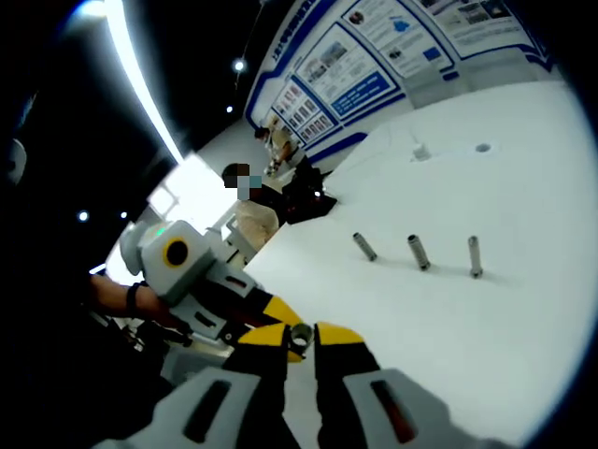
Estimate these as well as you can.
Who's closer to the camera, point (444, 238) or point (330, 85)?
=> Point (444, 238)
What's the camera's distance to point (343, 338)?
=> 3.2 inches
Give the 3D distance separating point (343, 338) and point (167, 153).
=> 175.9 inches
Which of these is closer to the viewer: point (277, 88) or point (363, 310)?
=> Point (363, 310)
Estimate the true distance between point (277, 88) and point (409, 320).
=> 142.6 inches
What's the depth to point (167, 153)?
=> 123.4 inches
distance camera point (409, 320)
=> 7.3 inches
